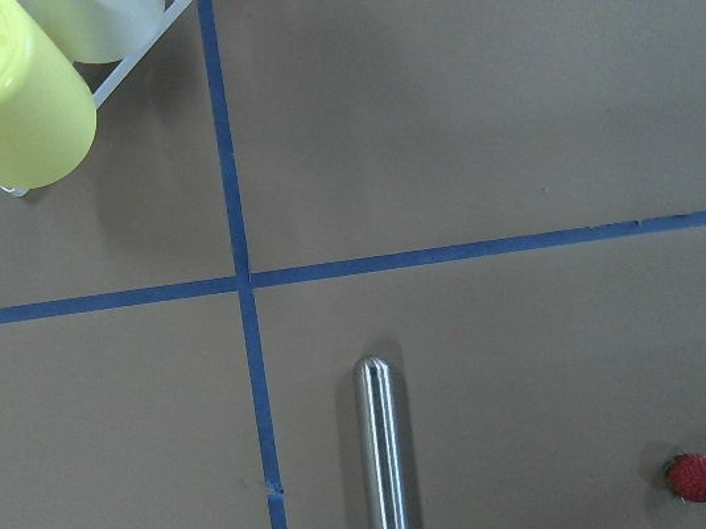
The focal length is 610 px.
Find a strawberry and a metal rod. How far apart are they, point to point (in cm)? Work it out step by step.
Strawberry: at (692, 474), depth ≈ 38.3 cm
Metal rod: at (375, 395), depth ≈ 38.4 cm
Difference in the image plane ≈ 20.4 cm
Depth difference = 38.4 - 38.3 = 0.1 cm
Distance = √(difference in the image plane² + depth difference²) = √(20.4² + 0.1²) = 20.4 cm
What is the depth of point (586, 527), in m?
0.399
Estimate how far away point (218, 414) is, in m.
0.393
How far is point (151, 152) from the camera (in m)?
0.398
